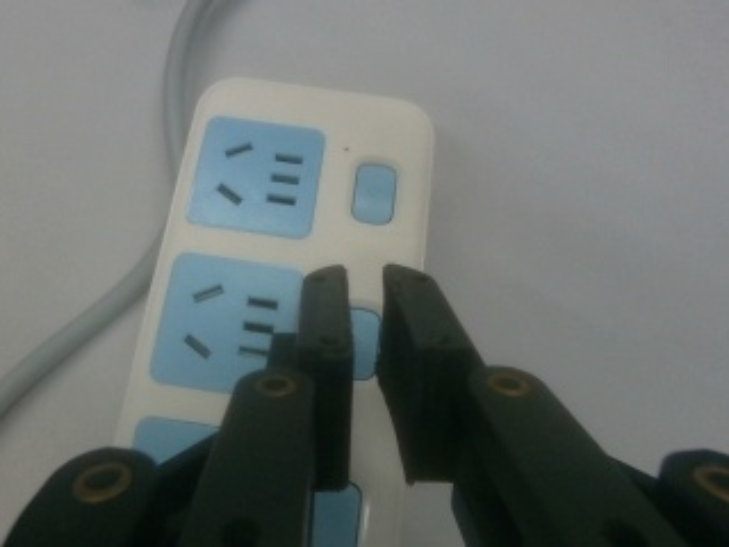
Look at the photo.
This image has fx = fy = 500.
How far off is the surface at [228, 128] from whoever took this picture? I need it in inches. About 5.5 inches
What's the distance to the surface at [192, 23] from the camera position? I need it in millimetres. About 172 millimetres
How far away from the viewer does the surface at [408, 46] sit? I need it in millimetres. About 187 millimetres
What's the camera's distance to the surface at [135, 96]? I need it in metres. About 0.169 metres
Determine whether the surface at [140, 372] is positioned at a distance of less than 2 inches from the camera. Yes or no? No
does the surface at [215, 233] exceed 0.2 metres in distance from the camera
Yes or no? No
